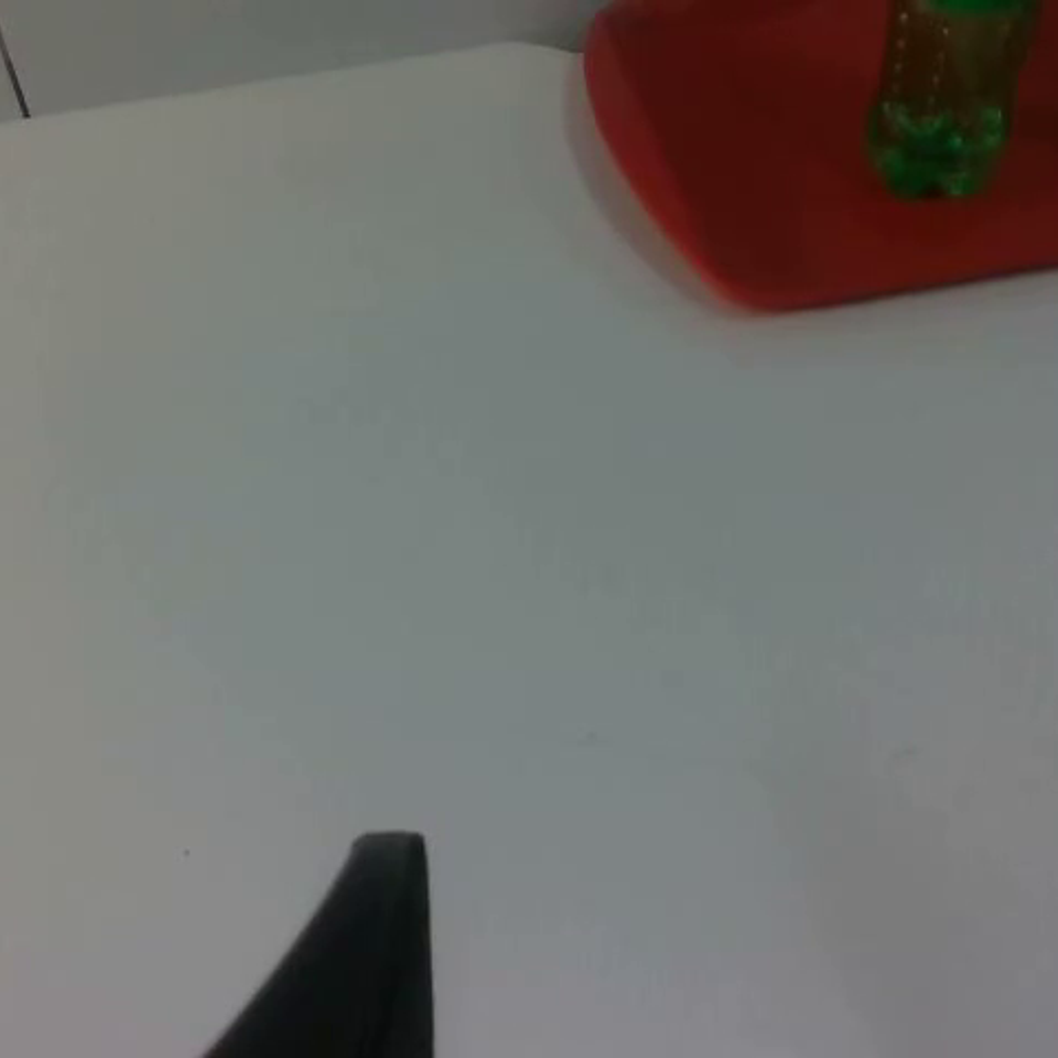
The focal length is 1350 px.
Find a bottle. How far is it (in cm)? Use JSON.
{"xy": [955, 54], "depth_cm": 57.9}
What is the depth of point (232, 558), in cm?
52.4
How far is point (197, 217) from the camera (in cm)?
66.5
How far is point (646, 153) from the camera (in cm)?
64.1
